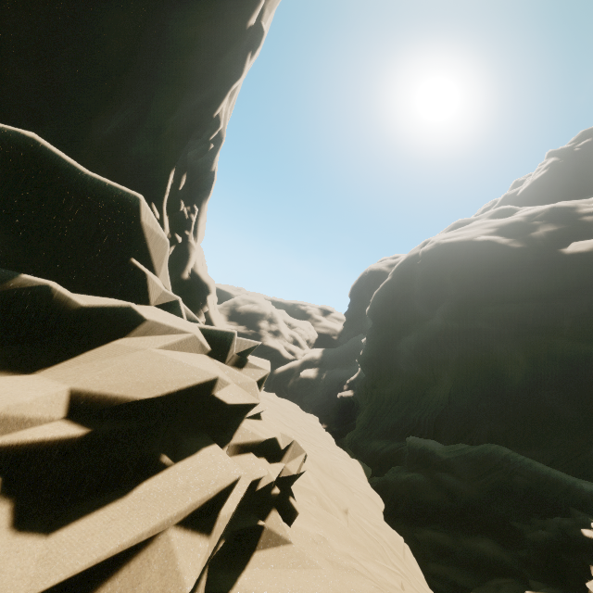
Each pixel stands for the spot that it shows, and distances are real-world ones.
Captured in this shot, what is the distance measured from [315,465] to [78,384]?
11338mm

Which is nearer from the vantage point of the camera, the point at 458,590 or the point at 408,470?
the point at 458,590

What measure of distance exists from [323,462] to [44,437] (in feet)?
40.5

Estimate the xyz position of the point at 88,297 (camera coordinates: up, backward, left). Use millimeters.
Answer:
(-12, -2514, 1763)

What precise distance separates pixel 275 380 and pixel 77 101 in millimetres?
74596

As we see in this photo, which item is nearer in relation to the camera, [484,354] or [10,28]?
[10,28]

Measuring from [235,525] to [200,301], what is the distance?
23022mm

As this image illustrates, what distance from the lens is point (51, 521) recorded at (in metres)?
1.54

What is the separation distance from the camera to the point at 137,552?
1584 mm

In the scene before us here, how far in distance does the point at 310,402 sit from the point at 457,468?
48.2m

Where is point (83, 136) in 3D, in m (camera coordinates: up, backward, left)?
(5.86, -10.87, 7.79)

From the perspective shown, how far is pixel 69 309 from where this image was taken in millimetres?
2246

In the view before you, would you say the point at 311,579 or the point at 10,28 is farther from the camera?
the point at 10,28

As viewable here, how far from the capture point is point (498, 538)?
13.3m

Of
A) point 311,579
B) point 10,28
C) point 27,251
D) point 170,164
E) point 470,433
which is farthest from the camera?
point 470,433

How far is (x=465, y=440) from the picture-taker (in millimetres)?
23391

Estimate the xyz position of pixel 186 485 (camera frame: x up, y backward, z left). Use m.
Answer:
(-1.26, -1.98, 0.73)

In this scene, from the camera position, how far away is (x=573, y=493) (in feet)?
41.7

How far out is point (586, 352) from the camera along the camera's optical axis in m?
18.4

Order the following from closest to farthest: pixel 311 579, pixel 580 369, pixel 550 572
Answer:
pixel 311 579 < pixel 550 572 < pixel 580 369

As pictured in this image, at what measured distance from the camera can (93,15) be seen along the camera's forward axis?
29.5ft

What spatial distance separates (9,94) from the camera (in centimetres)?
898

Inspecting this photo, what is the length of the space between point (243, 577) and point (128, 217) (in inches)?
147
